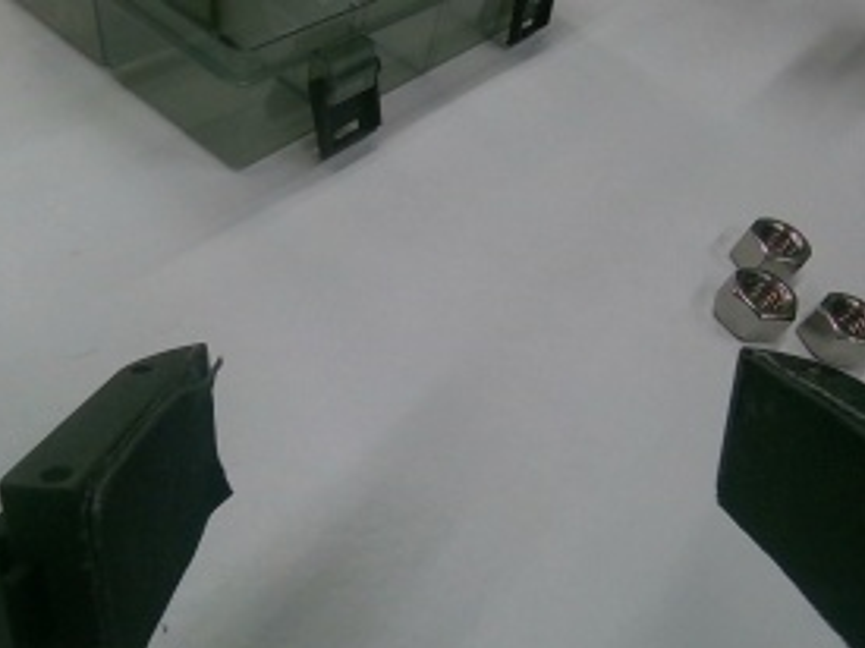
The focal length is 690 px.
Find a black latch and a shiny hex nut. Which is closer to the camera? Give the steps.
Black latch: pixel (347, 67), depth ≈ 20.4 cm
Shiny hex nut: pixel (772, 246), depth ≈ 22.6 cm
Depths: 20.4 < 22.6
Closer: black latch
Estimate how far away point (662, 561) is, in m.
0.17
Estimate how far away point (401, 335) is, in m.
0.19
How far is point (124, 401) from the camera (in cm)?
8.3
